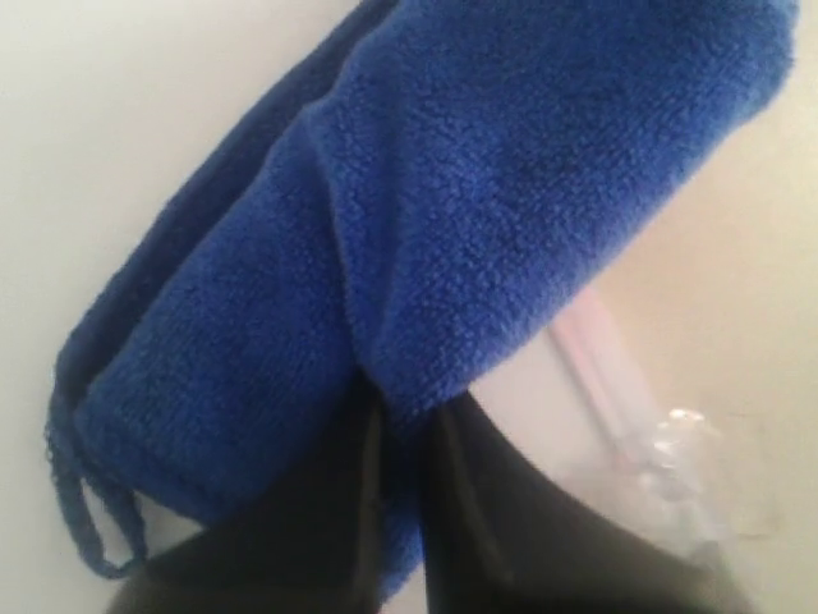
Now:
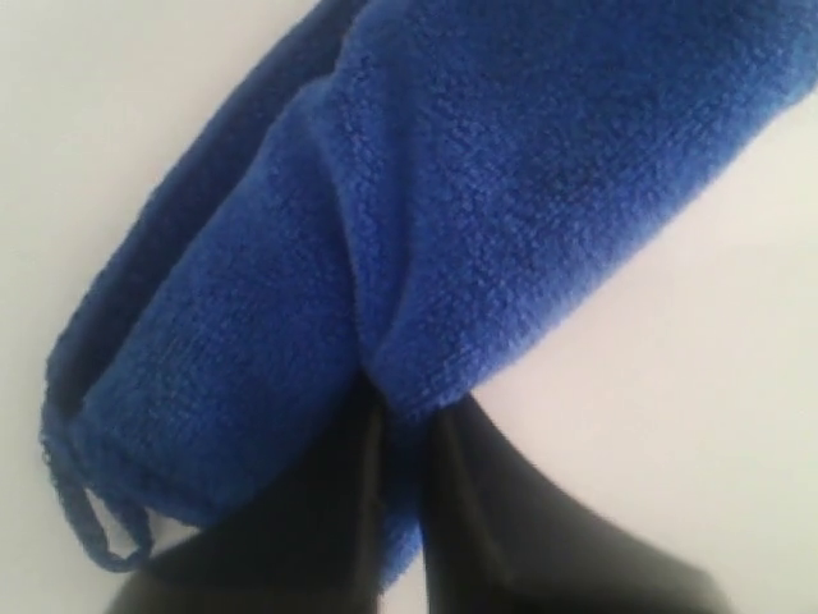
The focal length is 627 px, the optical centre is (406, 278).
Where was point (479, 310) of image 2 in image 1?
moved
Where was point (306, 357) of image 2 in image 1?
moved
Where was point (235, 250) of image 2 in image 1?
moved
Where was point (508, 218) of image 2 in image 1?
moved
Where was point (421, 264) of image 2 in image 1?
moved
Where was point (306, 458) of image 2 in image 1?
on the gripper
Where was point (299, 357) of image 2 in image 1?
moved
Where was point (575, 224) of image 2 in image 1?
moved
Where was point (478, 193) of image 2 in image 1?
moved
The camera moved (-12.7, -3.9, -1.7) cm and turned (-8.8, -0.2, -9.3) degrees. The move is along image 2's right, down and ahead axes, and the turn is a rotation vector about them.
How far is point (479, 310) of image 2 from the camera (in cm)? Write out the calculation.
In image 1: it moved, so can't triangulate
Depth ≈ 10.2 cm
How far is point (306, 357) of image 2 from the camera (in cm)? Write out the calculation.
In image 1: it moved, so can't triangulate
Depth ≈ 11.4 cm
